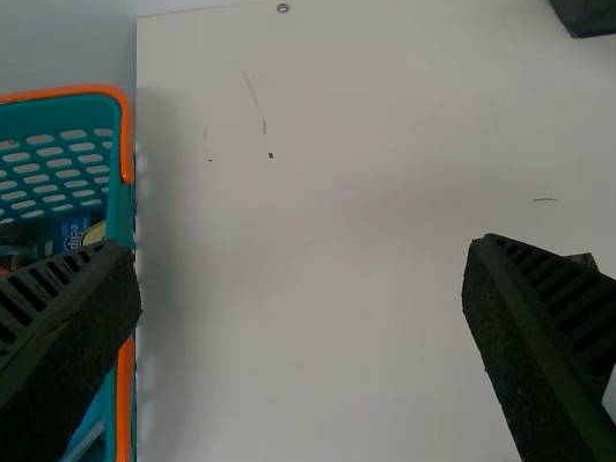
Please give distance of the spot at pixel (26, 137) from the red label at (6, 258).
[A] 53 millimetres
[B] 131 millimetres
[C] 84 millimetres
[B]
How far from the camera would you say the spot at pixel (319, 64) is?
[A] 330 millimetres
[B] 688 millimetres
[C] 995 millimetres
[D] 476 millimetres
[D]
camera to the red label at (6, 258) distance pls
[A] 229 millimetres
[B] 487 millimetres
[B]
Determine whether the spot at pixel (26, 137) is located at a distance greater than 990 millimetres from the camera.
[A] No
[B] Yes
[A]
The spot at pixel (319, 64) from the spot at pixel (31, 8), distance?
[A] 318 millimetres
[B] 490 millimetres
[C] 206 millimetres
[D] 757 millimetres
[A]
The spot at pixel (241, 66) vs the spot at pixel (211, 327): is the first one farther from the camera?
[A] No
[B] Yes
[B]
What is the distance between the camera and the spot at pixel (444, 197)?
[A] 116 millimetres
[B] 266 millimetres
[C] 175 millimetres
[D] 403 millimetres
[D]
